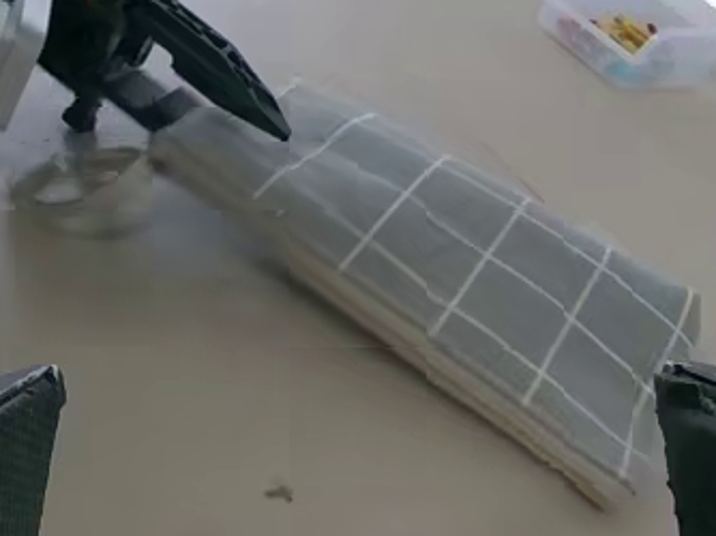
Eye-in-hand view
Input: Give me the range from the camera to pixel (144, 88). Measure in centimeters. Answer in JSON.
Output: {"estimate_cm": 35}
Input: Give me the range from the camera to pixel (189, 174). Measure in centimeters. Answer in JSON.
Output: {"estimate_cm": 33}
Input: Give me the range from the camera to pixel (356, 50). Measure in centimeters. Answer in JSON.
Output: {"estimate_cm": 52}
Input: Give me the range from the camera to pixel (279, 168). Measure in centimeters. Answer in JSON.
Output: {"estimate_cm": 34}
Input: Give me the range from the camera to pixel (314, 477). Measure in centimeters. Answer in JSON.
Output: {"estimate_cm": 27}
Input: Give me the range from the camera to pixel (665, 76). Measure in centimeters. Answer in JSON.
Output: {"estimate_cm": 62}
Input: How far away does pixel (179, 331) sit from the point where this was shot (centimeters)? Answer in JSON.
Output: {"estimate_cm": 30}
